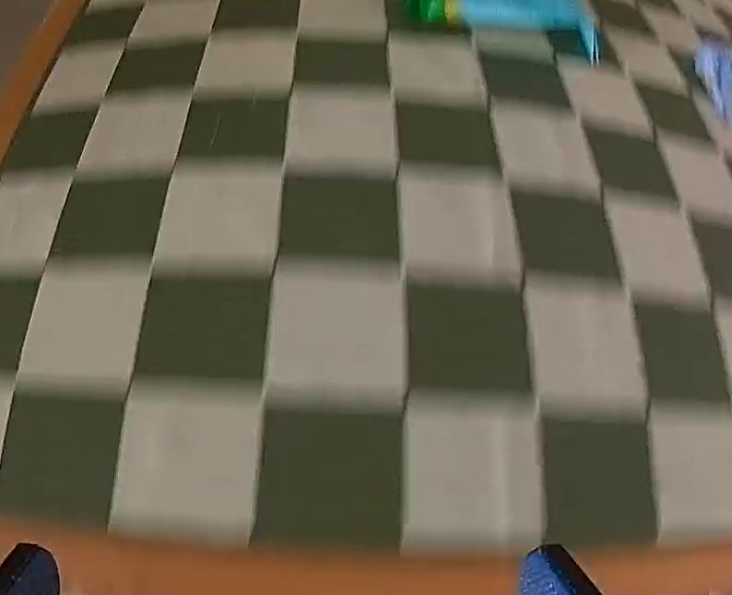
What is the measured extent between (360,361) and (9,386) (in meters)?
0.208

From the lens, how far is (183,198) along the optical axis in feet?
1.166

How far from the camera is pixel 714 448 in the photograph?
11.83 inches

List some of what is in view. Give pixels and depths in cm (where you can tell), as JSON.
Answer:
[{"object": "table", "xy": [373, 329], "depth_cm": 31.8}, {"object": "crumpled wrapper", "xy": [727, 75]}]

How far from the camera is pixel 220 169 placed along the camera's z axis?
0.370 meters

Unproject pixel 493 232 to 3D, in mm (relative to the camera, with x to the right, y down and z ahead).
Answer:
(83, -43, 360)

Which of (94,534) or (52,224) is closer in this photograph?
(94,534)

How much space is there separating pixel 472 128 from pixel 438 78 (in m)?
0.061

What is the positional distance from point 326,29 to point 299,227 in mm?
224

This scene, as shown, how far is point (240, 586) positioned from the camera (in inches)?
9.59

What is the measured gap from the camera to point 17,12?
1.696m

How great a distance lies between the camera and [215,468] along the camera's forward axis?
0.272 meters

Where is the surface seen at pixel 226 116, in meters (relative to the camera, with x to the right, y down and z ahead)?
(-0.099, -0.136, 0.396)

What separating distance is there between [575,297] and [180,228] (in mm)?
252

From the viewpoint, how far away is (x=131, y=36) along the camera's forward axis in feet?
1.478

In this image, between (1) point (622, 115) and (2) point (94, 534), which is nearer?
(2) point (94, 534)

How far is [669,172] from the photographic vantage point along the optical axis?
413 millimetres

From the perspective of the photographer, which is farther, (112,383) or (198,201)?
(198,201)
